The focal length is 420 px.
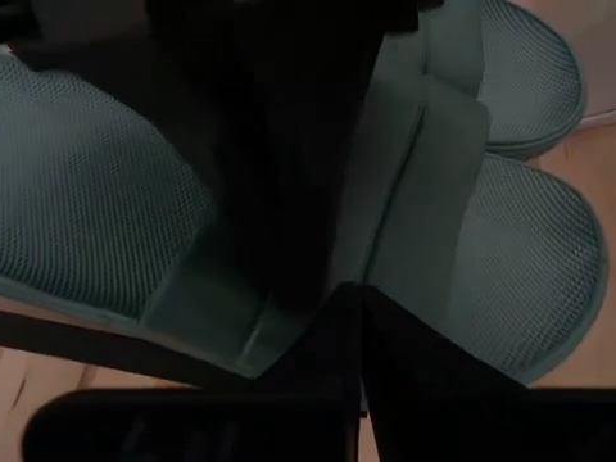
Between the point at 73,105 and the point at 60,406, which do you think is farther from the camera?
the point at 73,105

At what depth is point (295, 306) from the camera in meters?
0.127

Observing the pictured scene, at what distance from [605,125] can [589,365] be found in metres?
0.225

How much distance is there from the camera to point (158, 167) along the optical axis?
0.135 m

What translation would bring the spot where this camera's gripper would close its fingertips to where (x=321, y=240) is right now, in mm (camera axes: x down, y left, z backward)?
(-17, 9, -5)

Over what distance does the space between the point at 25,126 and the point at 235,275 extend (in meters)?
0.084

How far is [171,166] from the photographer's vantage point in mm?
135

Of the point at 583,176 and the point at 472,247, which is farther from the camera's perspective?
the point at 583,176

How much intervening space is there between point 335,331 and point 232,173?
0.148 feet

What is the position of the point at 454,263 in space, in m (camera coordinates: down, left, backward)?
(0.011, -0.050, -0.140)

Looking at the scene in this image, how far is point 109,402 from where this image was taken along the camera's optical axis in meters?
0.035

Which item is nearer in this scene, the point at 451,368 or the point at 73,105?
the point at 451,368

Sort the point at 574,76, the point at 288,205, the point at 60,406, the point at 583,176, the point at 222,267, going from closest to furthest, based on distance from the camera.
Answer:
the point at 60,406 → the point at 288,205 → the point at 222,267 → the point at 574,76 → the point at 583,176

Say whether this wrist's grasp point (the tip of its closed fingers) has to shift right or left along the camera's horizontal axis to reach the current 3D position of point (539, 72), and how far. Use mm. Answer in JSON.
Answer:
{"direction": "right", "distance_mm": 95}

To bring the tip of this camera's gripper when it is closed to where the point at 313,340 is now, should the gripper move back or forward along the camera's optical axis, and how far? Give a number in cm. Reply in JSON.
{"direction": "back", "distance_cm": 3.6}

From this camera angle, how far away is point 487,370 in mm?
62

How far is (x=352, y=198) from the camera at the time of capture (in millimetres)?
130

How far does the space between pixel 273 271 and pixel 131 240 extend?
0.146 ft

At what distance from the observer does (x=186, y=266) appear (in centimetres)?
12.3

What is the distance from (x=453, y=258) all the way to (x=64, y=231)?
0.407 feet

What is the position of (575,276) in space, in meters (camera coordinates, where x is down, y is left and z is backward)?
(0.015, -0.090, -0.136)

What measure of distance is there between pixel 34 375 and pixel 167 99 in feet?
0.997

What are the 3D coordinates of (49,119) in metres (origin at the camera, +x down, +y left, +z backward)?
(-0.036, 0.084, -0.137)

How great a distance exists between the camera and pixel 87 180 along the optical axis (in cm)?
13.2

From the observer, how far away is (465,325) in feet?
0.431

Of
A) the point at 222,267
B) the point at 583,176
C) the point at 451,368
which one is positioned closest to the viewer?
the point at 451,368

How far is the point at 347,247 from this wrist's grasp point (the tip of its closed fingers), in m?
0.023
